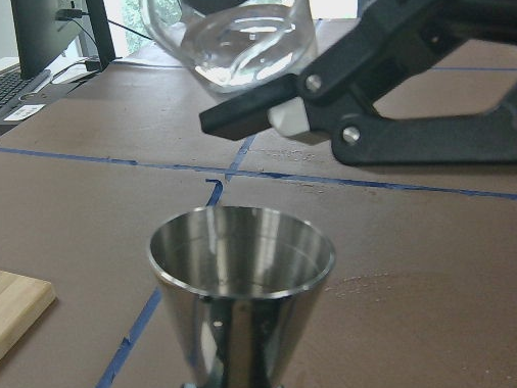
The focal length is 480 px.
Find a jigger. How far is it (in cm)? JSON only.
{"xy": [217, 245], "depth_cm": 20.6}
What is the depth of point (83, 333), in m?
0.38
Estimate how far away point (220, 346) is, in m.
0.15
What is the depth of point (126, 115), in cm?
78.1
